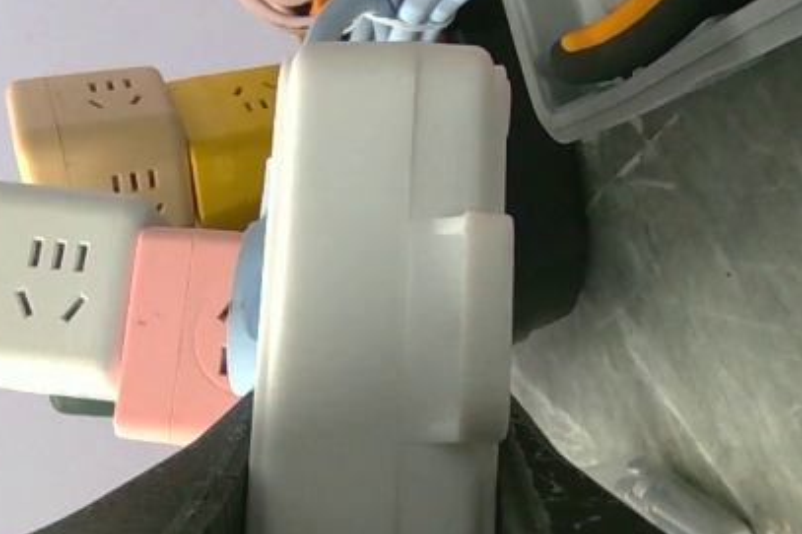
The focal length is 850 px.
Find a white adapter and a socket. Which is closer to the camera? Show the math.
White adapter: at (30, 267), depth ≈ 23.5 cm
Socket: at (99, 138), depth ≈ 30.5 cm
Depths: 23.5 < 30.5
Closer: white adapter
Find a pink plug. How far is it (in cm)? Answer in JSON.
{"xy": [174, 397], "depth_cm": 22.9}
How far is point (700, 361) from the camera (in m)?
0.236
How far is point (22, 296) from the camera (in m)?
0.235
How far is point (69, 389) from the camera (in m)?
0.237
